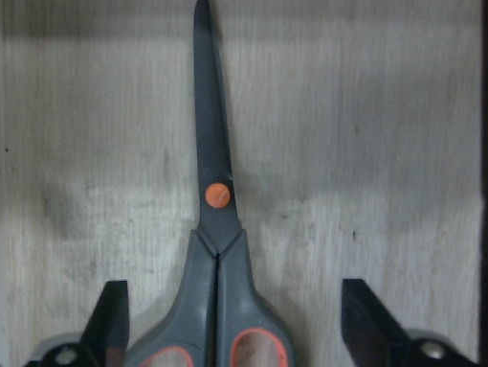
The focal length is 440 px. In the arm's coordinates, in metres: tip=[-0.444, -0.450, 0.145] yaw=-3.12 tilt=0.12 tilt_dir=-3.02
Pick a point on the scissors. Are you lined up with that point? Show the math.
Scissors: at (218, 309)
Where the gripper would land: (224, 277)
Gap right in the picture ≈ -0.002 m
Gap up in the picture ≈ -0.013 m
Picture right, in the arm's axes = (cos(yaw), sin(yaw)) = (cos(-3.12), sin(-3.12)) = (-1.000, -0.022)
Picture up, in the arm's axes = (-sin(yaw), cos(yaw)) = (0.022, -1.000)
Move = gap right × picture right + gap up × picture up = -0.002 × (-1.000, -0.022) + (-0.013) × (0.022, -1.000) = (0.002, 0.013) m
Target = tip + move = (-0.444, -0.450) + (0.002, 0.013) = (-0.442, -0.437) m
Length of the move = √(0.002² + 0.013²) = 0.013 m
Lined up (within 0.02 m)? 0.013 < 0.02, so yes
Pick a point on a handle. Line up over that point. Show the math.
Handle: at (244, 314)
Where the gripper would land: (224, 277)
Gap right in the picture ≈ 0.008 m
Gap up in the picture ≈ -0.015 m
Picture right, in the arm's axes = (cos(yaw), sin(yaw)) = (cos(-3.12), sin(-3.12)) = (-1.000, -0.022)
Picture up, in the arm's axes = (-sin(yaw), cos(yaw)) = (0.022, -1.000)
Move = gap right × picture right + gap up × picture up = 0.008 × (-1.000, -0.022) + (-0.015) × (0.022, -1.000) = (-0.008, 0.015) m
Target = tip + move = (-0.444, -0.450) + (-0.008, 0.015) = (-0.452, -0.435) m
Length of the move = √((-0.008)² + 0.015²) = 0.017 m
Lined up already (within 0.02 m)? 0.017 < 0.02, so yes
